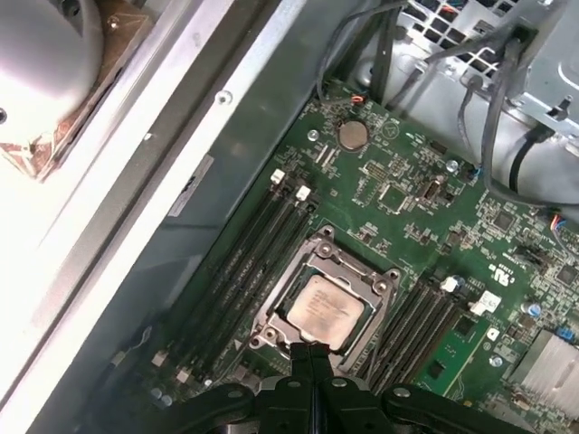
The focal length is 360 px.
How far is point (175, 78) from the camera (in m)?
0.11
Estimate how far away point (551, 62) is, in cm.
17.2
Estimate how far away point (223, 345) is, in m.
0.26
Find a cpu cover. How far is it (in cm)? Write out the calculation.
Pixel: (355, 268)
Edges: (278, 279), (372, 338)
Apparent size = sqrt((372 - 278)**2 + (338 - 279)**2) = 111 px
Actual size ~ 7.8 cm
Distance = focal length * actual size / apparent size = 360 * 7.8 / 111 = 25.3 cm
